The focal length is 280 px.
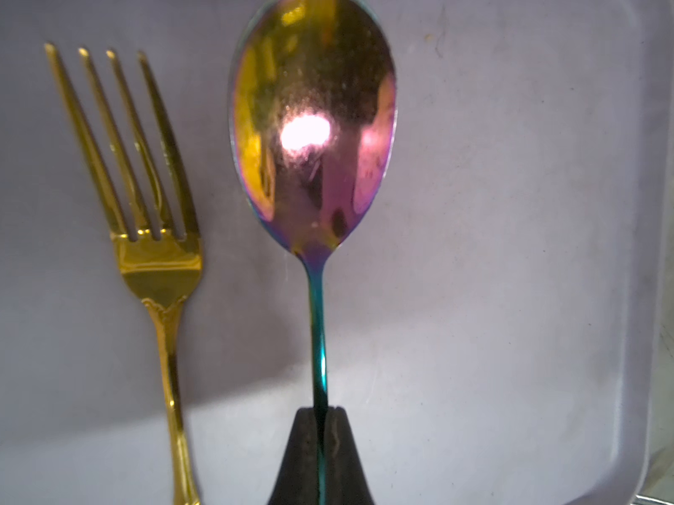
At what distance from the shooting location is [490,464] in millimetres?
147

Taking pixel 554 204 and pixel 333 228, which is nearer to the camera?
pixel 333 228

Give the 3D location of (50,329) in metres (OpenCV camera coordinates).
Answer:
(-0.091, 0.023, 0.085)

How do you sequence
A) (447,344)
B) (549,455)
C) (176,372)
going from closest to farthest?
(176,372)
(447,344)
(549,455)

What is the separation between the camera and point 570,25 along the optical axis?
0.127 m

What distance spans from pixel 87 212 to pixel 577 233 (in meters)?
0.204

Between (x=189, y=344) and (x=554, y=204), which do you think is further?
(x=554, y=204)

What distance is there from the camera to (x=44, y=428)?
8.7cm

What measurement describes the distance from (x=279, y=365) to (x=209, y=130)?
0.082 m

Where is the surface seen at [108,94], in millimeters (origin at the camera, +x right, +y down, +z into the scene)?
(-68, -44, 82)

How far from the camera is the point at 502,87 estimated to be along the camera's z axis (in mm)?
122

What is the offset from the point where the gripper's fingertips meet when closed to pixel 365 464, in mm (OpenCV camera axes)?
(17, 36, 31)

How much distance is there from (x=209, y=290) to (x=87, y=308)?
1.47 inches

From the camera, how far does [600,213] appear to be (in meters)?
0.146

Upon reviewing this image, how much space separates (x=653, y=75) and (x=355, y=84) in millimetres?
166

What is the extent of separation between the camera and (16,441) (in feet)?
0.279

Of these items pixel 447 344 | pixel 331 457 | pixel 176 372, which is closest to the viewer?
pixel 331 457

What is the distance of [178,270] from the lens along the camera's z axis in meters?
0.093

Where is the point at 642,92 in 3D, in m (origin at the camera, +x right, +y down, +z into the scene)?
(0.145, -0.071, 0.143)

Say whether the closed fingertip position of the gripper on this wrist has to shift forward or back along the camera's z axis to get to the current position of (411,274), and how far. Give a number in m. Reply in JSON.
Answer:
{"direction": "forward", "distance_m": 0.026}

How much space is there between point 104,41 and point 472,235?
0.471 feet

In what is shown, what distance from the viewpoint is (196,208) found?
0.093 meters

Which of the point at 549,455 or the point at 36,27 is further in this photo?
the point at 549,455

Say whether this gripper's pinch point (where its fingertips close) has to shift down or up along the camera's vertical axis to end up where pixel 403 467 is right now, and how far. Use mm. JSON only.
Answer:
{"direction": "down", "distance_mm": 41}

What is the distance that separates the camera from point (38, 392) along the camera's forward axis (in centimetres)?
8.5

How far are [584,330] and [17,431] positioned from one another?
244mm

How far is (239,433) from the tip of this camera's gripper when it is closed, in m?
0.038
